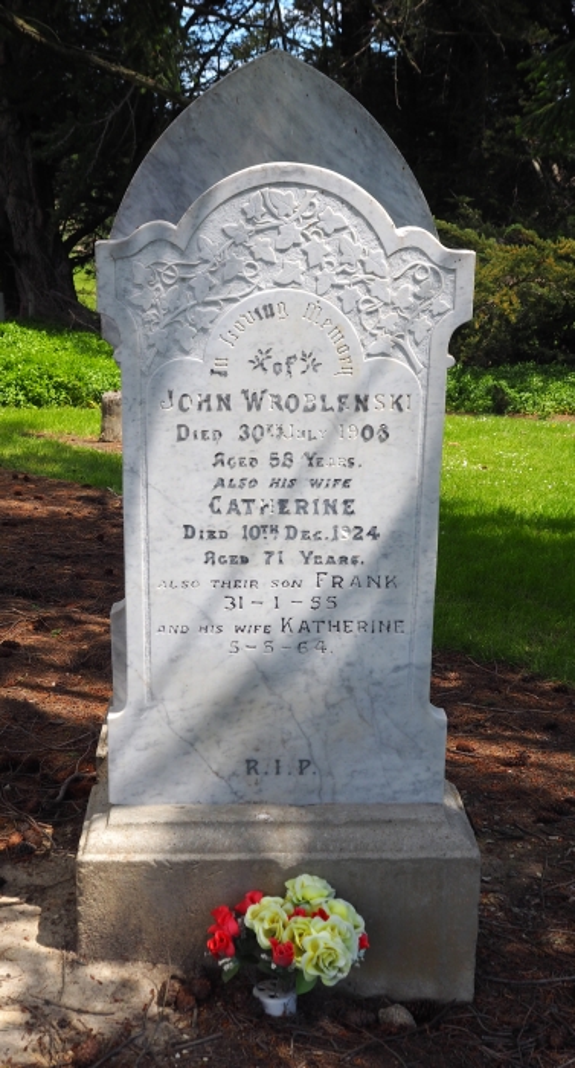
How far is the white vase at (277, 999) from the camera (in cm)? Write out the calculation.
Edges: (253, 995), (297, 995)
True size ≈ 11.5 cm
Size in the image = 297 - 253 = 44 px
Focal length ≈ 1000 px
Depth = focal length · true size / size in the image = 1000 · 11.5 / 44 = 261.4 cm
